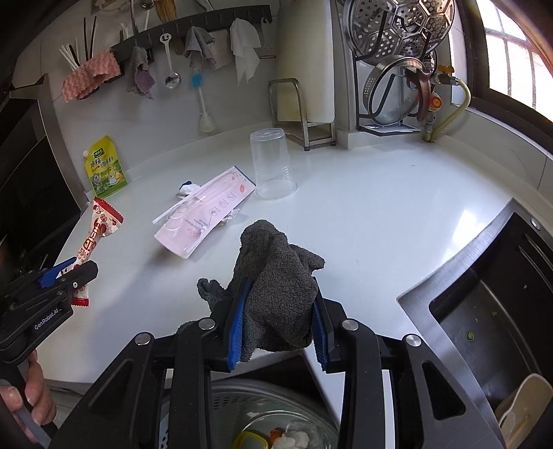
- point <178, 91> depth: 17.4 in.
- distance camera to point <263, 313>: 4.0 in.
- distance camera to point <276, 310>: 4.0 in.
